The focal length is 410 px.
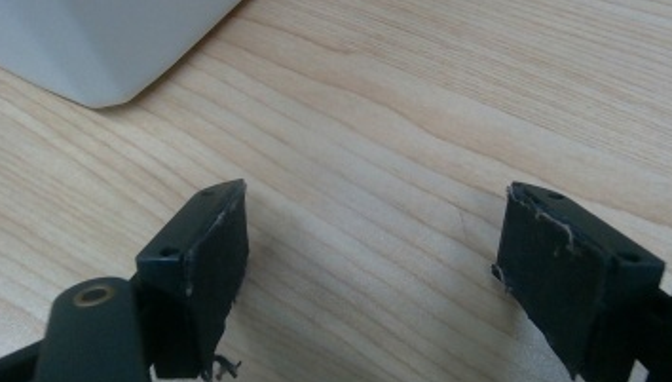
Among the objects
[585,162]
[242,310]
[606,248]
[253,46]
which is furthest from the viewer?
[253,46]

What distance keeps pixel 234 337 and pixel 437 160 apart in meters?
0.07

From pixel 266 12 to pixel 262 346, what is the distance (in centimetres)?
11.9

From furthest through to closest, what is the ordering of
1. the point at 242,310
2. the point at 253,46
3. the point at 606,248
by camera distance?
the point at 253,46 → the point at 242,310 → the point at 606,248

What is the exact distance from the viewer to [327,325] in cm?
9.8

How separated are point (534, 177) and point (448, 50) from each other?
0.181ft

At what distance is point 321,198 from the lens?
116mm

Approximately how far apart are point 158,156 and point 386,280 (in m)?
0.08

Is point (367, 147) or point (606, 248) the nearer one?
point (606, 248)

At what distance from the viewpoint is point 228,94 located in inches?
5.30

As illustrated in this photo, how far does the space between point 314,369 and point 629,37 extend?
15.7cm

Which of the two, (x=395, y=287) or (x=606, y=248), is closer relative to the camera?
(x=606, y=248)

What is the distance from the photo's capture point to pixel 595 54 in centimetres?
14.4

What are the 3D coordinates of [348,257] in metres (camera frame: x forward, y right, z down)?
(0.107, 0.003, 0.017)

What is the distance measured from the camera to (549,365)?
94 mm

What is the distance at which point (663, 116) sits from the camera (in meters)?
0.13

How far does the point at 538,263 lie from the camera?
78 mm

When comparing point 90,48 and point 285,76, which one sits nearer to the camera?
point 90,48

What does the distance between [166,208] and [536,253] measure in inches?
3.65

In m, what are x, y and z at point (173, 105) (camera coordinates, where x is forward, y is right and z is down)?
(0.132, -0.052, -0.027)

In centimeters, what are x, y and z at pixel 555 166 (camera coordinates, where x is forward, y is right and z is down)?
(12.1, 6.4, -0.7)

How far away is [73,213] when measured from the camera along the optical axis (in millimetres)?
113

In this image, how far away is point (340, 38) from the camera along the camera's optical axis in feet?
0.48
